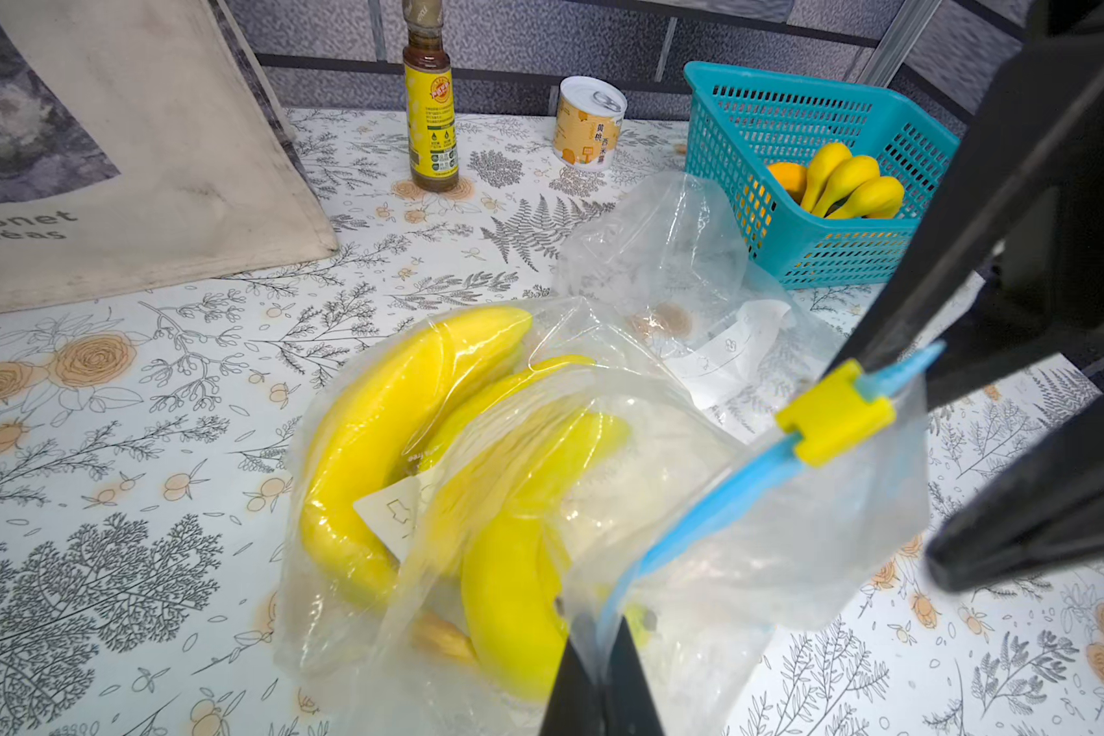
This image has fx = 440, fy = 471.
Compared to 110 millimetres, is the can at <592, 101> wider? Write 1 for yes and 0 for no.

0

